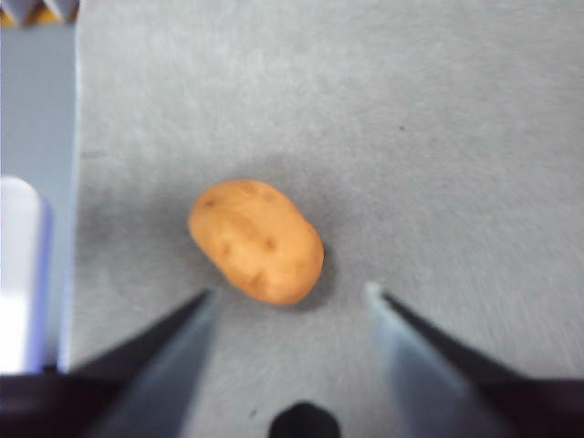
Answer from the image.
**Question:** open gripper how much for the potato at x=257, y=241?
**Answer:** That'd be about 58 millimetres.

**Question:** What's the end-to-end length of the potato at x=257, y=241?
**Answer:** Estimated 87 millimetres.

**Question:** How much distance separates the camera from the potato at x=257, y=241?
**Answer:** The depth is 227 millimetres.

**Question:** Please report the distance between the lens and the grey table at x=438, y=137.
**Answer:** Around 319 millimetres.

